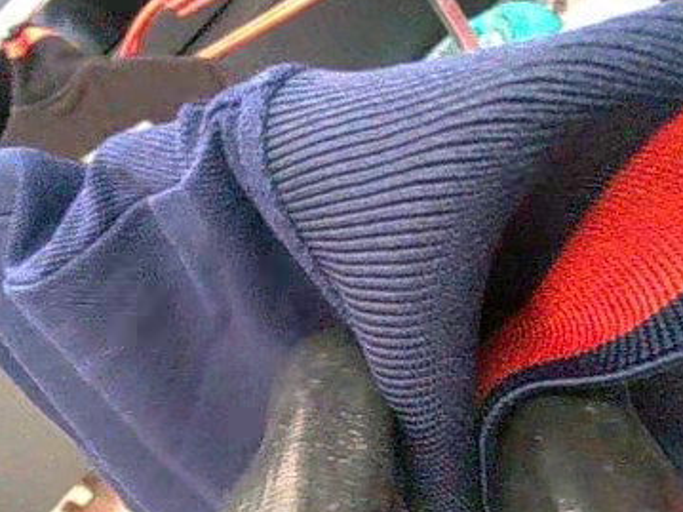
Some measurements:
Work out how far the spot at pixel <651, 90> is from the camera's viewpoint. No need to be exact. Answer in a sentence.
The camera sees the spot at pixel <651, 90> at a depth of 6 cm.
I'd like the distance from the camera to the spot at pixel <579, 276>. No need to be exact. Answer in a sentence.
The distance from the camera to the spot at pixel <579, 276> is 7 cm.
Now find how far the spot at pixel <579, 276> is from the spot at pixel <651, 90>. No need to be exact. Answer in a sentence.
The 3D distance between the spot at pixel <651, 90> and the spot at pixel <579, 276> comes to 2 cm.
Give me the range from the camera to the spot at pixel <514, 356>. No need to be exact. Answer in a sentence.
The spot at pixel <514, 356> lies at roughly 7 cm from the camera.
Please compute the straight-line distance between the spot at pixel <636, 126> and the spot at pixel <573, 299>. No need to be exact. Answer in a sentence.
The distance separating the spot at pixel <636, 126> and the spot at pixel <573, 299> is roughly 2 cm.
